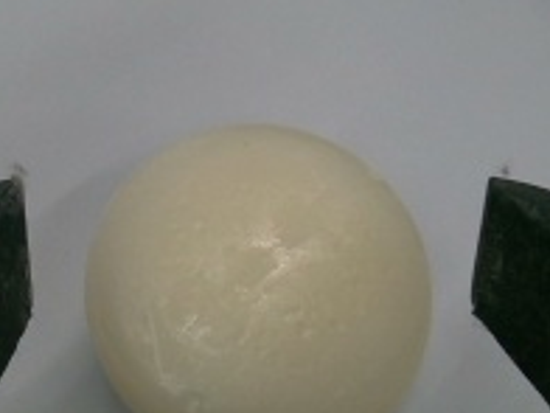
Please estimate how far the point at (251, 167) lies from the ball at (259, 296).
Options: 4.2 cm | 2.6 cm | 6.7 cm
2.6 cm
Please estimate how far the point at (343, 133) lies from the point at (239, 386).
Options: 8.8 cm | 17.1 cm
8.8 cm
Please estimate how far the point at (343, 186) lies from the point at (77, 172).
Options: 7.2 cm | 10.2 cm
7.2 cm
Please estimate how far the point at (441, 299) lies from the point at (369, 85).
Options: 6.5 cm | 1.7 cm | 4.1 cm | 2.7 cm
6.5 cm
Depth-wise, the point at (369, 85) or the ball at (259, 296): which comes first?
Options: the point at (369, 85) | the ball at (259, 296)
the ball at (259, 296)
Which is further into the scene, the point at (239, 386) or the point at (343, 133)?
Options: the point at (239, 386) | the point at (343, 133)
the point at (343, 133)
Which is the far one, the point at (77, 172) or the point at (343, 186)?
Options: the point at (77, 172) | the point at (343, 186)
the point at (77, 172)
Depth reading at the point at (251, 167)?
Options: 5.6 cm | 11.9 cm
11.9 cm
